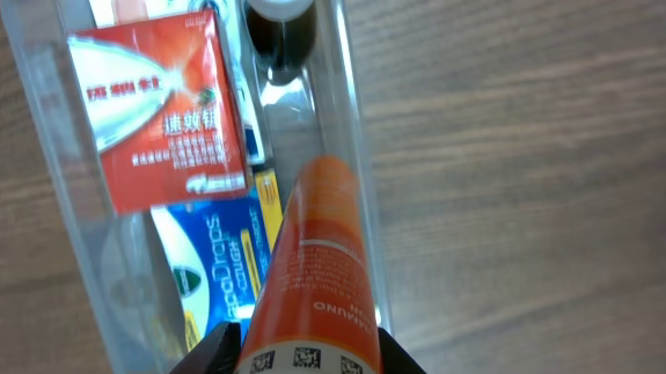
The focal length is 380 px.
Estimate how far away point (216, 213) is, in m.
0.22
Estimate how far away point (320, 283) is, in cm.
9.0
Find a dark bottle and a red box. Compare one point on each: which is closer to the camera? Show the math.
Dark bottle: at (280, 19), depth ≈ 14.7 cm
Red box: at (149, 63), depth ≈ 17.2 cm
Depths: 14.7 < 17.2
Closer: dark bottle
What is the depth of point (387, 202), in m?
0.26
